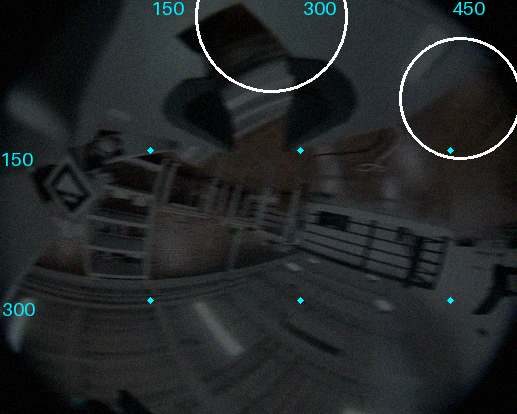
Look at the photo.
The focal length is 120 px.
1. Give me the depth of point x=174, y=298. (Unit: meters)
1.97
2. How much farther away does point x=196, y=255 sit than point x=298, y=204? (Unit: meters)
0.71
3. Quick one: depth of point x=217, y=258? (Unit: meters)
3.05
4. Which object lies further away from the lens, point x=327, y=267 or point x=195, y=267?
point x=327, y=267
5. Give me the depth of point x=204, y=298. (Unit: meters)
2.35
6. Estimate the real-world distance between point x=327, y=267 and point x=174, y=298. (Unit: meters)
6.11
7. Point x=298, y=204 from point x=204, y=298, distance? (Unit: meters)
2.90
